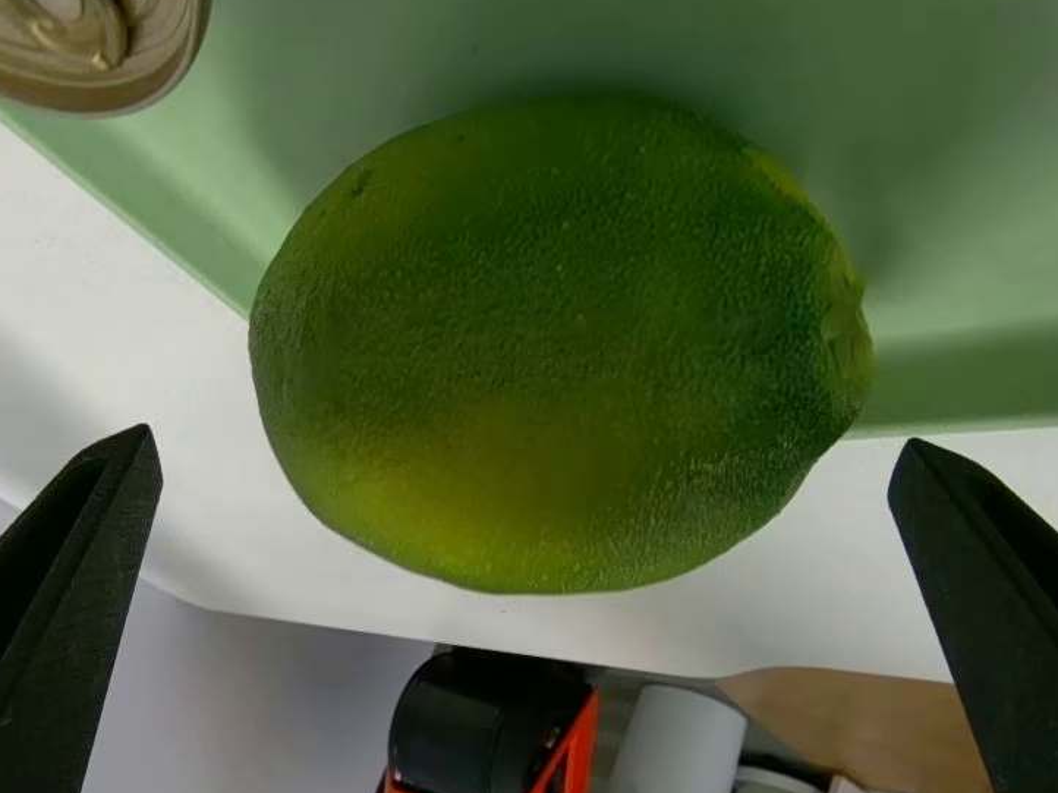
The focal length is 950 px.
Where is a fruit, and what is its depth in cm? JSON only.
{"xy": [559, 339], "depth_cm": 9.8}
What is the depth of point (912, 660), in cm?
25.4
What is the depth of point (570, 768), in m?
0.474
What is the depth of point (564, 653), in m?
0.383
